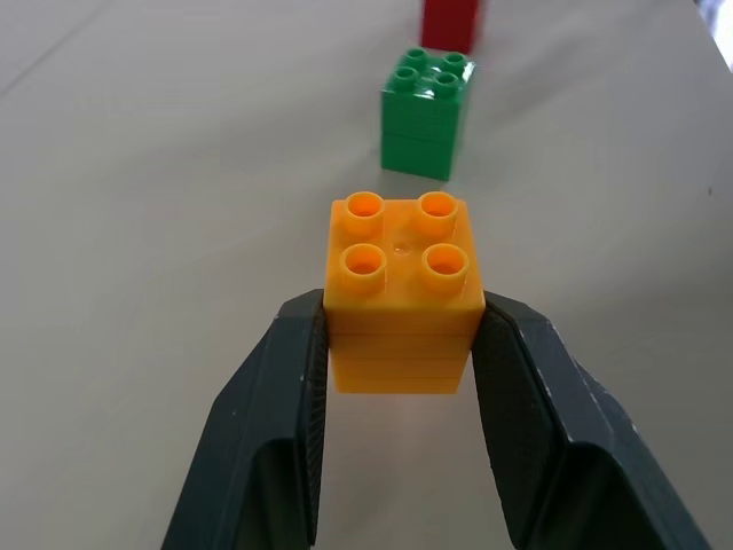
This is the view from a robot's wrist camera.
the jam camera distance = Can't see any jam
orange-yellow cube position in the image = 401,292
